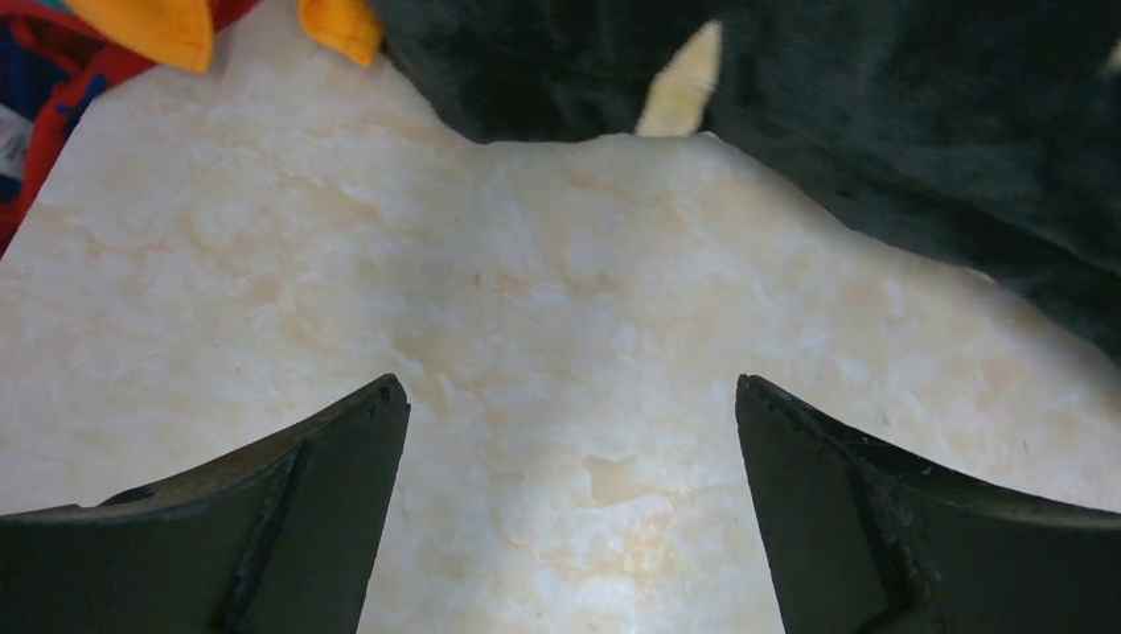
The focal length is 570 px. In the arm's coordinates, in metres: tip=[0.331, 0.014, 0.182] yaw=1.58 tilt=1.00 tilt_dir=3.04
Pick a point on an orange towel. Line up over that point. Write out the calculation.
Orange towel: at (161, 27)
Spot straight below the gripper: (516, 389)
Error right in the image ~ -0.173 m
Error up in the image ~ 0.168 m
Image right, in the arm's axes = (cos(yaw), sin(yaw)) = (cos(1.58), sin(1.58)) = (-0.009, 1.000)
Image up, in the arm's axes = (-sin(yaw), cos(yaw)) = (-1.000, -0.009)
Move = error right * image right + error up * image up = -0.173 * (-0.009, 1.000) + 0.168 * (-1.000, -0.009) = (-0.166, -0.175) m
Target = tip + move = (0.331, 0.014) + (-0.166, -0.175) = (0.165, -0.161) m
Distance to move = sqrt((-0.166)**2 + (-0.175)**2) = 0.241 m
Lined up before moving (within 0.02 m)? 0.241 >= 0.02, so no
